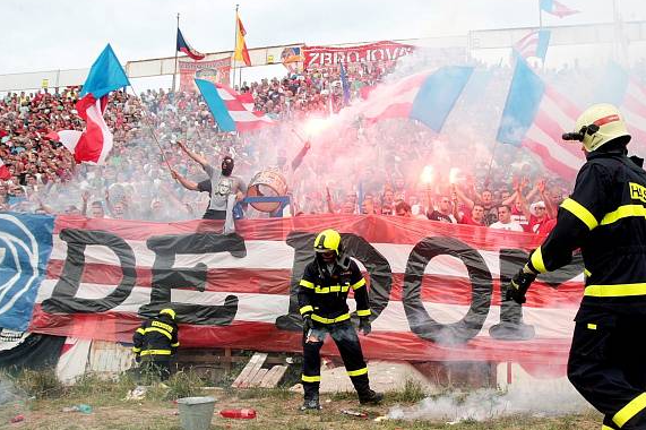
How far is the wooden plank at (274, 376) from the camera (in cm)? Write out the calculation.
Endpoints: (257, 386), (287, 365)
Real size: about 43.5 cm
Size in the image = sqrt((287 - 257)^2 + (386 - 365)^2) = 37 px
Focal length: about 610 px
Distance = focal length * real size / size in the image = 610 * 43.5 / 37 = 717.2 cm
